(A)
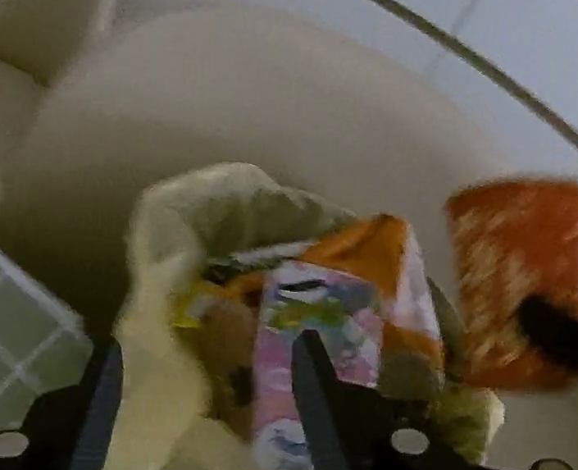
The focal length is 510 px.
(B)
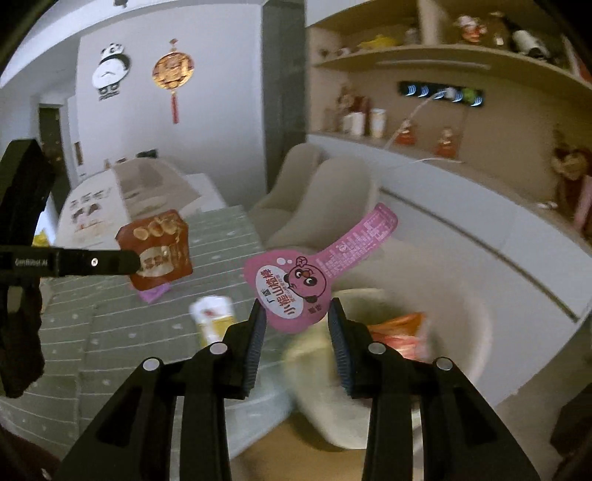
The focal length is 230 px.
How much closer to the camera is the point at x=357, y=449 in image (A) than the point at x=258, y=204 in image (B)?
1.519 meters.
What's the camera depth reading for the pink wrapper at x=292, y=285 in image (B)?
0.126 meters.
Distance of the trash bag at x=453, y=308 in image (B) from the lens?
0.282 meters.
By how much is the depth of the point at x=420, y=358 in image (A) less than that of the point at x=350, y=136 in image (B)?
0.872 meters.
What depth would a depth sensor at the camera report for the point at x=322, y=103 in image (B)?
1.273 meters.
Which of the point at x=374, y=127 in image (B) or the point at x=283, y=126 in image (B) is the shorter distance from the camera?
The point at x=374, y=127 in image (B).
